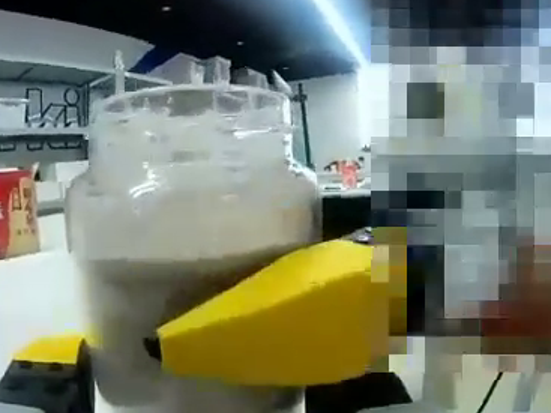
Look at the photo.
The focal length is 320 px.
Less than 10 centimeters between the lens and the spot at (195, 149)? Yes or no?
Yes
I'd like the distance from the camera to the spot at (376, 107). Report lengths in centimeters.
461.5 centimeters
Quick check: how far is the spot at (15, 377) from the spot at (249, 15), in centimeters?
400.7 centimeters
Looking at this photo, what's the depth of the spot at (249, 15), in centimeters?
331.8 centimeters
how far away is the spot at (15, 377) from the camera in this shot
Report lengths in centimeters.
5.6 centimeters
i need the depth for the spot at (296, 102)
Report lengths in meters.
2.391 meters
